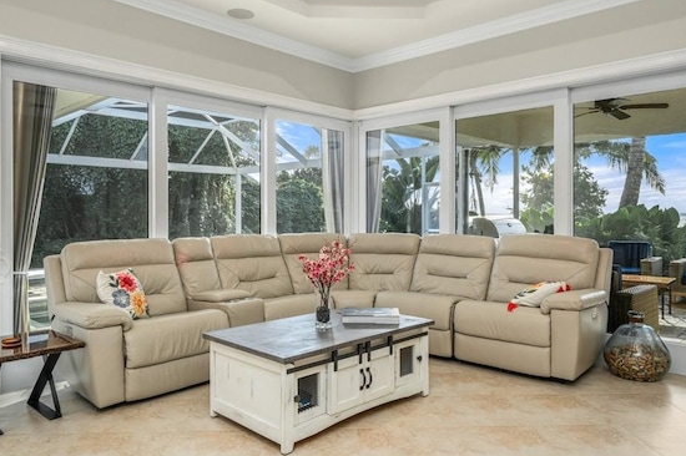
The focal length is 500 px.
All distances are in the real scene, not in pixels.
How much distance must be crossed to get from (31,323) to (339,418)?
2374mm

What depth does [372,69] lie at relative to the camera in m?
5.47

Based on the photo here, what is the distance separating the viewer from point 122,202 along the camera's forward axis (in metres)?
4.02

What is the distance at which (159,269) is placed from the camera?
3766mm

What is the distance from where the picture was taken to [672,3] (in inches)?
138

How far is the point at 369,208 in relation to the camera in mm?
5675

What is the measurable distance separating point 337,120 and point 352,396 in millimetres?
3570

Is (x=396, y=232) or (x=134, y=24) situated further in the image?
(x=396, y=232)

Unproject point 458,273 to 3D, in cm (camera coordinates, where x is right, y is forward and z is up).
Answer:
(102, 438, -40)

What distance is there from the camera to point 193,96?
4.39 m

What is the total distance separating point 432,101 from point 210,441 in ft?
12.0

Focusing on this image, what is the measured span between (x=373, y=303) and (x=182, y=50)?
8.83 ft

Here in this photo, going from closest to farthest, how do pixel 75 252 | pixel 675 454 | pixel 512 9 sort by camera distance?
1. pixel 675 454
2. pixel 75 252
3. pixel 512 9

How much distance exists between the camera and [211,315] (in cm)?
342

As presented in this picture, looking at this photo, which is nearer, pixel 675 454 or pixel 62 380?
pixel 675 454

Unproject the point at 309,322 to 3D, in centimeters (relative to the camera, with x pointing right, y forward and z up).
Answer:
(-21, 318, -60)

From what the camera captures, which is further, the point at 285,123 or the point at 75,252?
the point at 285,123

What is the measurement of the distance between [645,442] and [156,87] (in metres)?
4.12

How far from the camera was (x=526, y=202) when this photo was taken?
4466 mm

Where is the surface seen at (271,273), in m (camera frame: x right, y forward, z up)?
(-0.64, 4.49, -0.41)

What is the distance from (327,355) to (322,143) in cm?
330

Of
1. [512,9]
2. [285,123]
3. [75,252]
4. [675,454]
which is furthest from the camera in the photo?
[285,123]

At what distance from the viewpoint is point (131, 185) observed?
4067 millimetres
